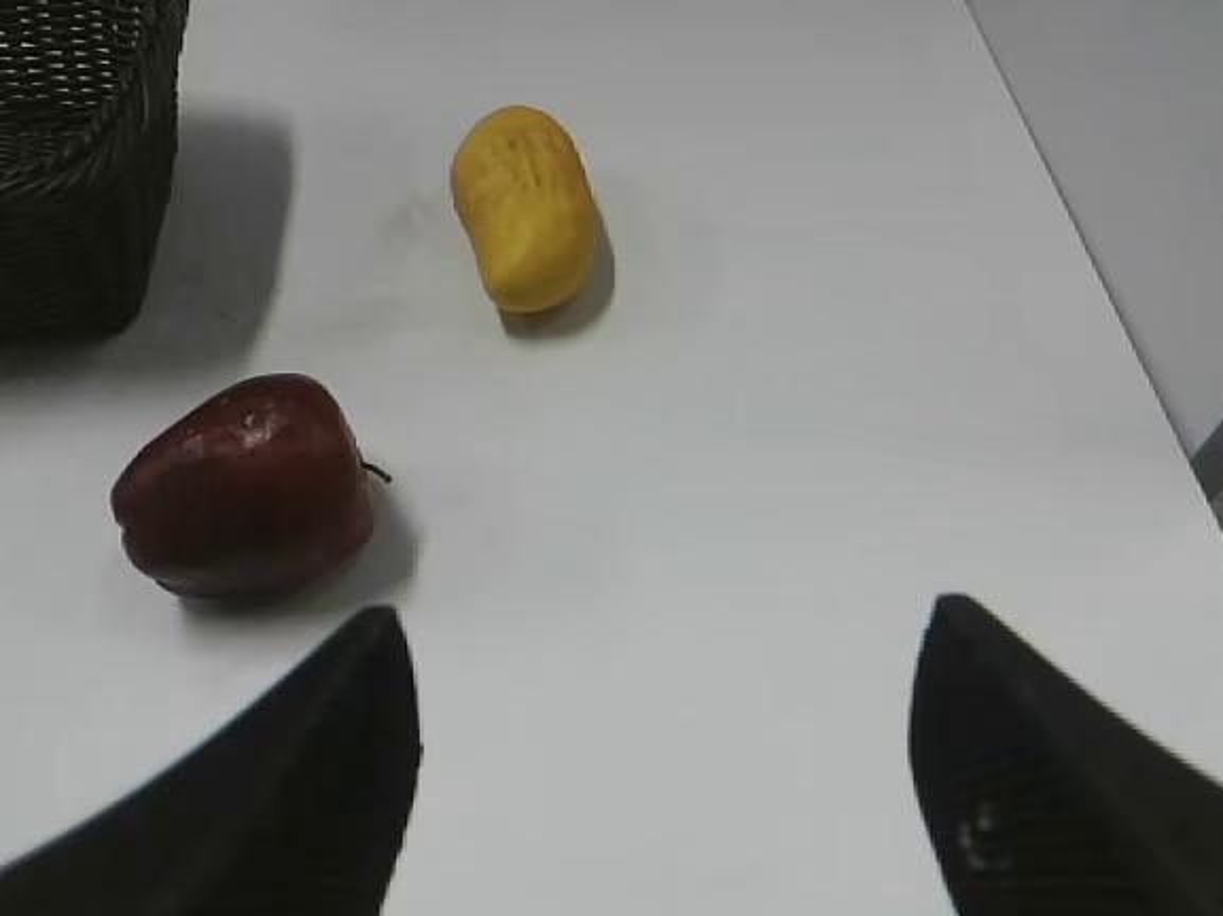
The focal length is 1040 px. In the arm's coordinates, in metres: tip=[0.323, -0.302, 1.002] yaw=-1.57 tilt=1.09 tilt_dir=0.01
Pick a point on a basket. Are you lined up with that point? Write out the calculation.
Basket: pixel (83, 168)
Going straight down, the gripper lands: below the picture
Gap right in the picture ≈ -0.204 m
Gap up in the picture ≈ 0.259 m
Picture right, in the arm's axes = (cos(yaw), sin(yaw)) = (cos(-1.57), sin(-1.57)) = (0.001, -1.000)
Picture up, in the arm's axes = (-sin(yaw), cos(yaw)) = (1.000, 0.001)
Move = gap right × picture right + gap up × picture up = -0.204 × (0.001, -1.000) + 0.259 × (1.000, 0.001) = (0.259, 0.204) m
Target = tip + move = (0.323, -0.302) + (0.259, 0.204) = (0.582, -0.098) m
Length of the move = √(0.259² + 0.204²) = 0.330 m
Lined up (within 0.02 m)? 0.330 ≥ 0.02, so no
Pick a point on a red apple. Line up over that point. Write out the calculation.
Red apple: pixel (240, 488)
Going straight down, the gripper lands: below the picture
Gap right in the picture ≈ -0.138 m
Gap up in the picture ≈ 0.149 m
Picture right, in the arm's axes = (cos(yaw), sin(yaw)) = (cos(-1.57), sin(-1.57)) = (0.001, -1.000)
Picture up, in the arm's axes = (-sin(yaw), cos(yaw)) = (1.000, 0.001)
Move = gap right × picture right + gap up × picture up = -0.138 × (0.001, -1.000) + 0.149 × (1.000, 0.001) = (0.149, 0.138) m
Target = tip + move = (0.323, -0.302) + (0.149, 0.138) = (0.472, -0.164) m
Length of the move = √(0.149² + 0.138²) = 0.203 m
Lined up before moving (within 0.02 m)? 0.203 ≥ 0.02, so no
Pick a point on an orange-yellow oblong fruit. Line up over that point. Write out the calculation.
Orange-yellow oblong fruit: pixel (524, 204)
Going straight down, the gripper lands: below the picture
Gap right in the picture ≈ -0.060 m
Gap up in the picture ≈ 0.307 m
Picture right, in the arm's axes = (cos(yaw), sin(yaw)) = (cos(-1.57), sin(-1.57)) = (0.001, -1.000)
Picture up, in the arm's axes = (-sin(yaw), cos(yaw)) = (1.000, 0.001)
Move = gap right × picture right + gap up × picture up = -0.060 × (0.001, -1.000) + 0.307 × (1.000, 0.001) = (0.307, 0.060) m
Target = tip + move = (0.323, -0.302) + (0.307, 0.060) = (0.630, -0.242) m
Length of the move = √(0.307² + 0.060²) = 0.313 m
Lined up before moving (within 0.02 m)? 0.313 ≥ 0.02, so no
